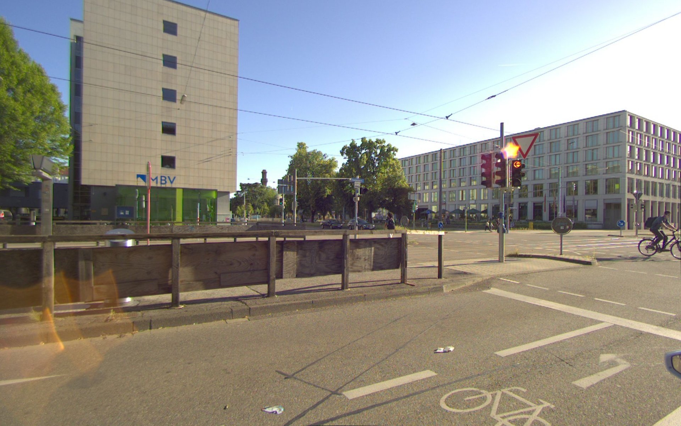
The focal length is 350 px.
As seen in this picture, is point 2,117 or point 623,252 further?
point 2,117

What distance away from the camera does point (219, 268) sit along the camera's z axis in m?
5.39

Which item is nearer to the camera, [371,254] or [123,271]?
[123,271]

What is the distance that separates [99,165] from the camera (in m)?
32.8

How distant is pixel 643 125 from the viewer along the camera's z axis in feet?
248

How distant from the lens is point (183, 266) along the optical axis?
513 cm

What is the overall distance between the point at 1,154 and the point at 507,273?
2995 centimetres

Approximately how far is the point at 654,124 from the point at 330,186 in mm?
73138

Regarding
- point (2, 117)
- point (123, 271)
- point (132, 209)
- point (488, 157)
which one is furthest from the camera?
point (132, 209)

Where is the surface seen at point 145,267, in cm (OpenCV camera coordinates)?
(-276, 69, 488)

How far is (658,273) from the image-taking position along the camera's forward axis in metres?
9.52

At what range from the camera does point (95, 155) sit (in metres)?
32.7

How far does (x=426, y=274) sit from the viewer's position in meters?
8.09

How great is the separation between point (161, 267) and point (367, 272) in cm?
461

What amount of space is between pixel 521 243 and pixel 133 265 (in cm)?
1924

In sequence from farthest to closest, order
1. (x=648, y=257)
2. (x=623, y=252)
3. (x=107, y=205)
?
(x=107, y=205) > (x=623, y=252) > (x=648, y=257)

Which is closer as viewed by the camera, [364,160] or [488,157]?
[488,157]

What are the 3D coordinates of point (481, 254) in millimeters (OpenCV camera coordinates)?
(5360, 1436, 13558)

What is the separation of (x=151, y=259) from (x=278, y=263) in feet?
6.25

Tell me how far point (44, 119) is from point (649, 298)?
120 ft

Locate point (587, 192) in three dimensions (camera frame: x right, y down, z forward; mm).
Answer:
(52423, -4749, 74791)

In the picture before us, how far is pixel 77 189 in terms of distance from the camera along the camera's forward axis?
4318 centimetres

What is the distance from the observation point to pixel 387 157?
210 ft
